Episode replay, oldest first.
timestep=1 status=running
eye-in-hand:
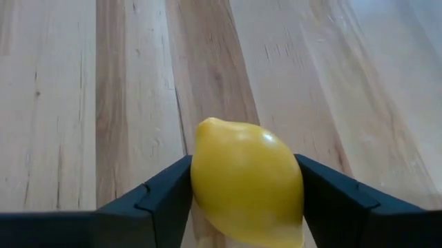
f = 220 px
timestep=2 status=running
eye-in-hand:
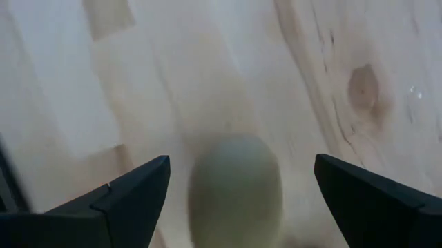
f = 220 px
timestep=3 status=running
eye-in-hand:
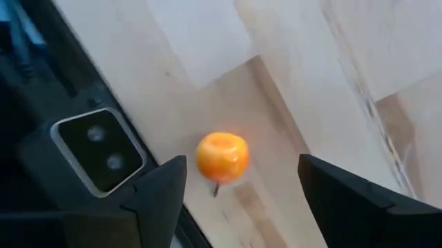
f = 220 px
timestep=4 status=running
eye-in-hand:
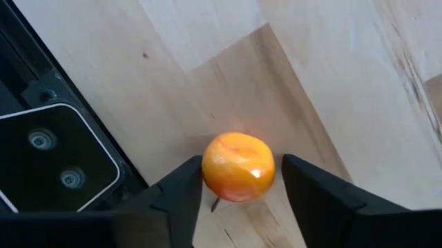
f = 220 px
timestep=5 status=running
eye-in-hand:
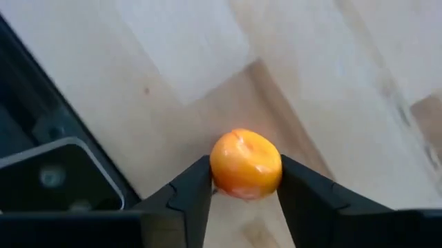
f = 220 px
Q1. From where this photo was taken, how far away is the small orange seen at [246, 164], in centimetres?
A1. 8.4 centimeters, roughly.

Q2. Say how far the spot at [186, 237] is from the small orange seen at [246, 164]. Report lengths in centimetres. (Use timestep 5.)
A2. roughly 3.3 centimeters

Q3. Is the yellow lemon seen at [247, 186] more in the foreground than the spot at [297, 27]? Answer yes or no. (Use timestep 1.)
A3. Yes

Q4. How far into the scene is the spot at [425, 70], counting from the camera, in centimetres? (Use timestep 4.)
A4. It's 9.2 centimeters away.

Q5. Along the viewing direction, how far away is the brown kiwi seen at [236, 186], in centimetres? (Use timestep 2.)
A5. I'd estimate 14.6 centimeters.

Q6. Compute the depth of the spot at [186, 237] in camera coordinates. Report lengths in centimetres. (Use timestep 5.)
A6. About 6.0 centimeters.

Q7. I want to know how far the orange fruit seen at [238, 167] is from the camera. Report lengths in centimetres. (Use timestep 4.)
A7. Roughly 8.8 centimeters from the viewpoint.

